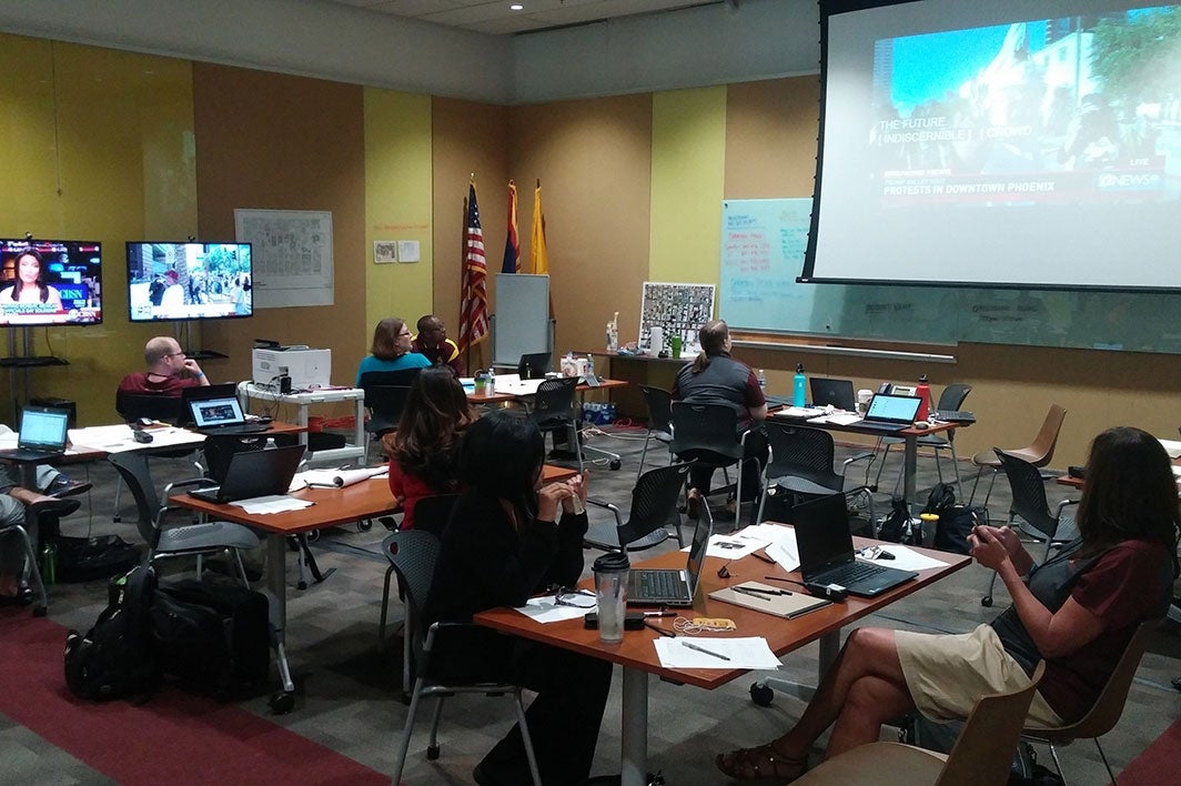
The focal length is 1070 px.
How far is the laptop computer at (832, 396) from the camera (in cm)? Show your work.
Edges: (810, 391), (856, 395)
True size ≈ 30.5 cm
Apparent size = √((856 - 810)² + (395 - 391)²) = 46 px
Distance from the camera = focal length · true size / apparent size = 1070 · 30.5 / 46 = 709.5 cm
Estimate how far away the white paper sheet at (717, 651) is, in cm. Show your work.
Edges: (656, 653), (774, 654)
True size ≈ 28.7 cm
Apparent size = √((774 - 656)² + (654 - 653)²) = 118 px
Distance from the camera = focal length · true size / apparent size = 1070 · 28.7 / 118 = 260.2 cm
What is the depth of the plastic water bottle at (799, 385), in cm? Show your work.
Edges: (800, 363), (799, 407)
True size ≈ 29.4 cm
Apparent size = √((800 - 799)² + (407 - 363)²) = 44 px
Distance from the camera = focal length · true size / apparent size = 1070 · 29.4 / 44 = 715.0 cm
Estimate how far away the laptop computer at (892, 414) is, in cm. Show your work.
Edges: (866, 409), (917, 415)
True size ≈ 30.6 cm
Apparent size = √((917 - 866)² + (415 - 409)²) = 51 px
Distance from the camera = focal length · true size / apparent size = 1070 · 30.6 / 51 = 642.0 cm
